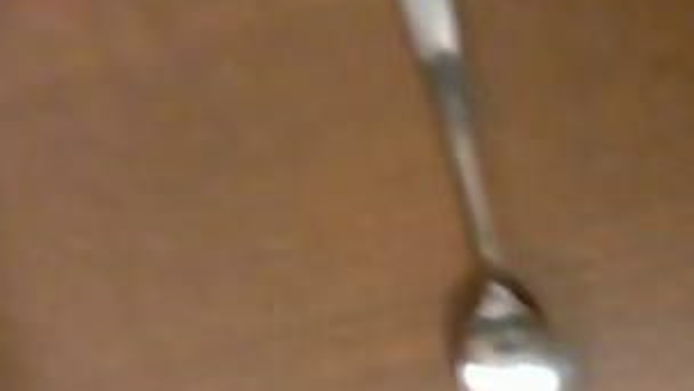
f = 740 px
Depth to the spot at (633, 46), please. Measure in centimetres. 27.6cm.
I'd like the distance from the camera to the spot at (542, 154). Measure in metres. 0.280m.
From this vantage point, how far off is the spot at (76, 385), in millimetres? 310mm.
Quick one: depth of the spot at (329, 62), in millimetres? 297mm.
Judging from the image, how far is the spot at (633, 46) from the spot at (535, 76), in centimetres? 3.9cm.
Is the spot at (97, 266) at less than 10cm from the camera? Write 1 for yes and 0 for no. 0
